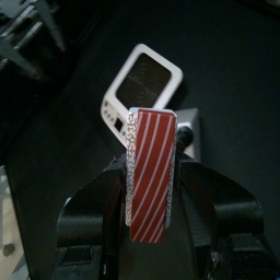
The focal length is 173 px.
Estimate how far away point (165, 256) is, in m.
0.334
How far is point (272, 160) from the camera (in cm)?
30.0
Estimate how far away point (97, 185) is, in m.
0.096
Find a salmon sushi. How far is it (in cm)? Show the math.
Position in the image: (152, 173)
Edge pixels: (127, 174), (173, 175)
Apparent span = √((173 − 127)² + (175 − 174)²) = 46 px
Actual span ≈ 3.1 cm
Distance from the camera = focal length × actual span ÷ apparent span = 173 × 3.1 ÷ 46 = 11.7 cm
